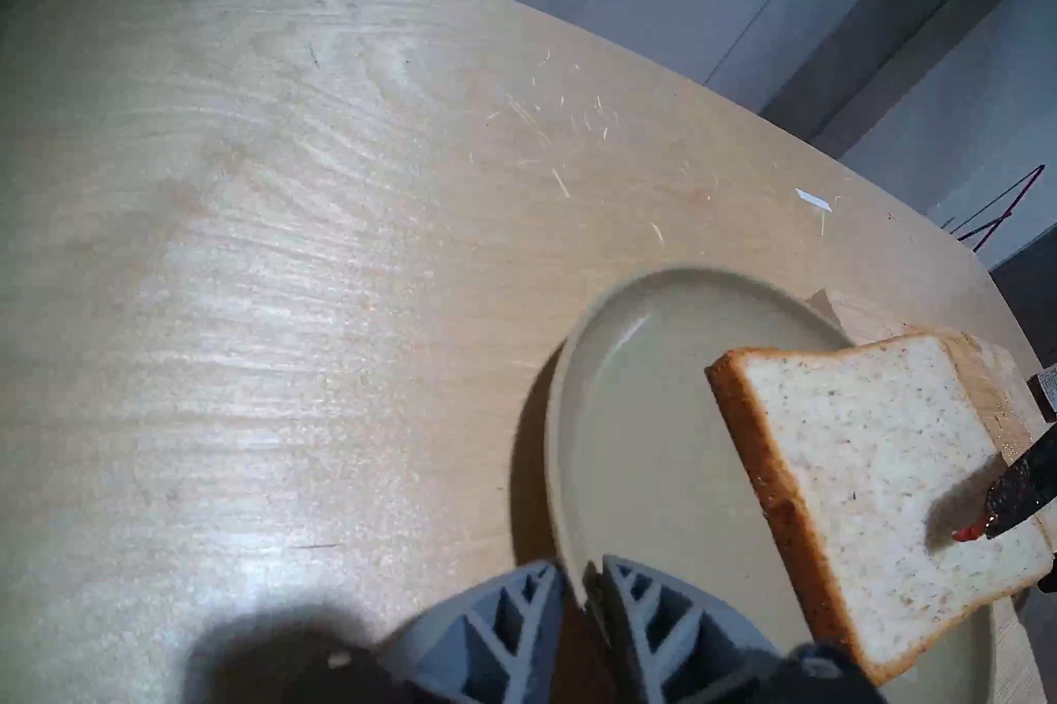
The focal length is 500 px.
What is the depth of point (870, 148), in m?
1.919
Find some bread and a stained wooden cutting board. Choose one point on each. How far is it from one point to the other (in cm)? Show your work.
Bread: at (867, 452), depth: about 17.3 cm
Stained wooden cutting board: at (992, 377), depth: about 37.7 cm
Gap in the image plane: about 23.6 cm
Depth gap = 37.7 - 17.3 = 20.4 cm
Total distance = sqrt(gap in the image plane^2 + depth gap^2) = sqrt(23.6^2 + 20.4^2) = 31.2 cm
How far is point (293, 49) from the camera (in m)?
0.175
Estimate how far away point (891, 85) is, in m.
1.722
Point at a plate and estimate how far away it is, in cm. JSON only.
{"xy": [647, 476], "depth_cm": 14.7}
